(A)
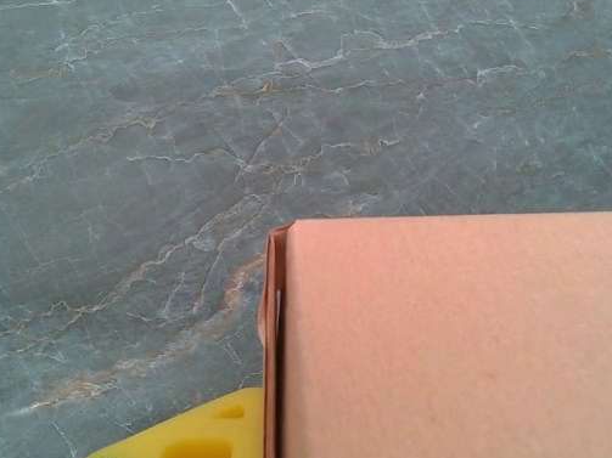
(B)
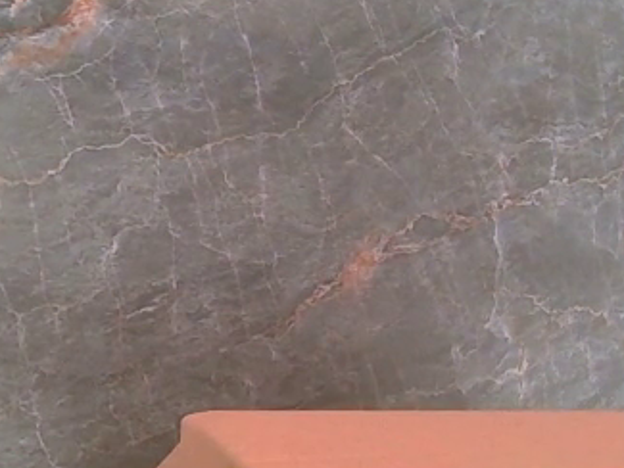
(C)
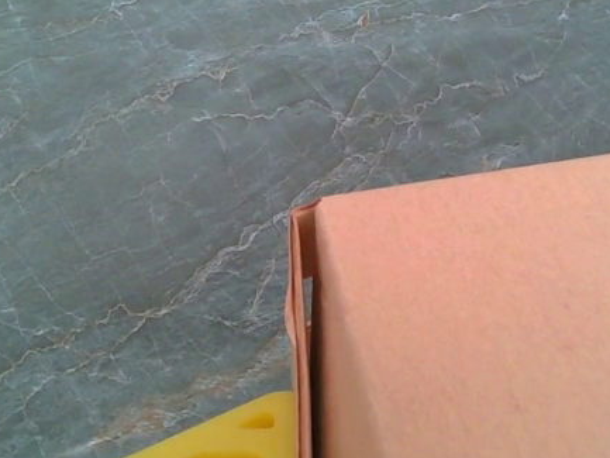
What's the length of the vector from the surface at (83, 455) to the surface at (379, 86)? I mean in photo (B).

0.142 m

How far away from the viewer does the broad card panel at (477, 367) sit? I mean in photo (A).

0.056 m

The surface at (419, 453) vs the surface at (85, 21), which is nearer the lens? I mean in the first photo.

the surface at (419, 453)

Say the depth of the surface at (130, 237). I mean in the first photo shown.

0.214 m

